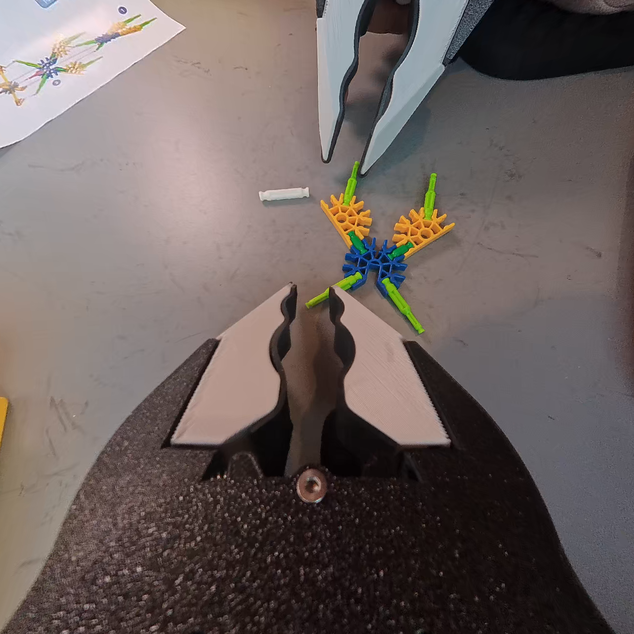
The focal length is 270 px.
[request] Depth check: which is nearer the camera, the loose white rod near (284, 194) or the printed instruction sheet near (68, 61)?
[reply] the loose white rod
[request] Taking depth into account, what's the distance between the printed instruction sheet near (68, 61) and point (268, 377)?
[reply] around 0.335 meters
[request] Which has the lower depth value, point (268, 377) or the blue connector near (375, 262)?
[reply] point (268, 377)
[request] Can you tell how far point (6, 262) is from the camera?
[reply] around 0.173 meters
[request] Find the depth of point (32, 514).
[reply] around 0.131 meters
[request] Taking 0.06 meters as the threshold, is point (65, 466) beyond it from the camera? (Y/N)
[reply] Y
